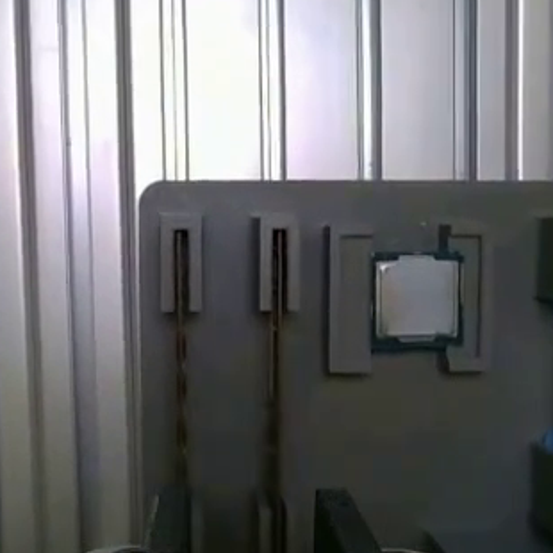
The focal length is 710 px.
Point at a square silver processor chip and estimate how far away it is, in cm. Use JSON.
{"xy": [418, 284], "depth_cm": 26.9}
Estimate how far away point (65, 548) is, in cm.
29.1
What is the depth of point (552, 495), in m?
0.27
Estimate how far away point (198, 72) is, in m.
0.28
